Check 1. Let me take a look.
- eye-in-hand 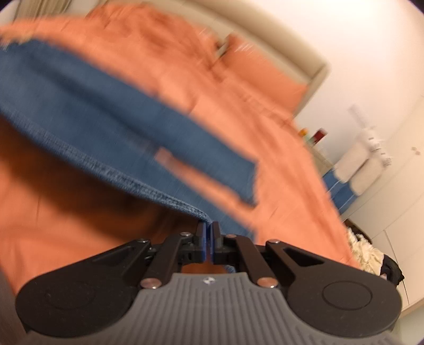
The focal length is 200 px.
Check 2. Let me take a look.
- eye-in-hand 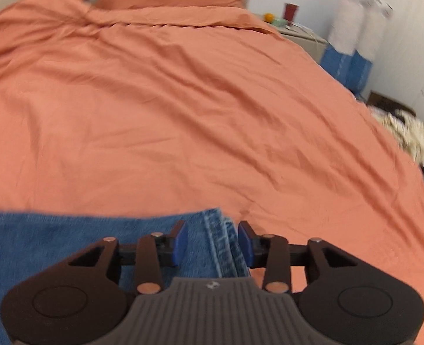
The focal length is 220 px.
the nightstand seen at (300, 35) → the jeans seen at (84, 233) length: 1.4 m
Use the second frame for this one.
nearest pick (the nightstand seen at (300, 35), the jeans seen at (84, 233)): the jeans
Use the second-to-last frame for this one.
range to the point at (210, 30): 1.2 m
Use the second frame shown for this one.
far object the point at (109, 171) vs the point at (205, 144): the point at (205, 144)
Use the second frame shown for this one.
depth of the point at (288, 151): 0.3 m
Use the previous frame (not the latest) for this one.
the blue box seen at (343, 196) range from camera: 1.7 m
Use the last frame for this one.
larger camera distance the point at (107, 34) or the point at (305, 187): the point at (107, 34)
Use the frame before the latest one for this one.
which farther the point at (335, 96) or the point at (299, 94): the point at (335, 96)
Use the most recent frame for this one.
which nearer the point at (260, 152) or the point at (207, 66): the point at (260, 152)
